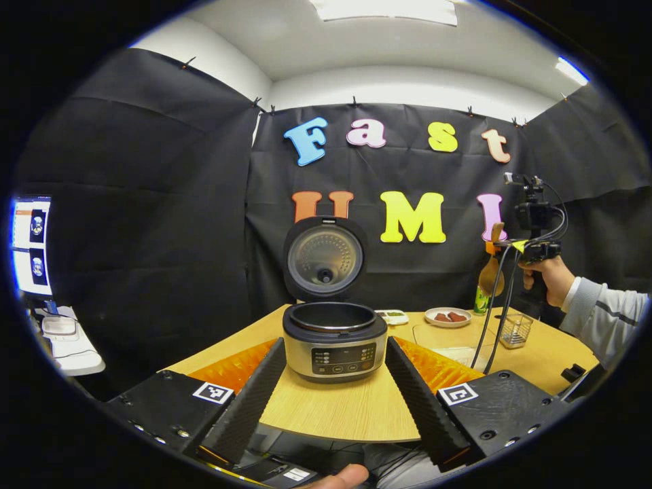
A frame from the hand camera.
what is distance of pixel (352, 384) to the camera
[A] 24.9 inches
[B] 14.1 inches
B
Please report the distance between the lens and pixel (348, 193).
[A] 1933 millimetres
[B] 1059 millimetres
B
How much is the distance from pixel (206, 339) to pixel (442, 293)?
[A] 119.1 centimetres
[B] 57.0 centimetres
A
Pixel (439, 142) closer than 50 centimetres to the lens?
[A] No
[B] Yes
A
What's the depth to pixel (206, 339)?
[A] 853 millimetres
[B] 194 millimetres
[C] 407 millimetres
A
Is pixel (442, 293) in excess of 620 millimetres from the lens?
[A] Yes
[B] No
A
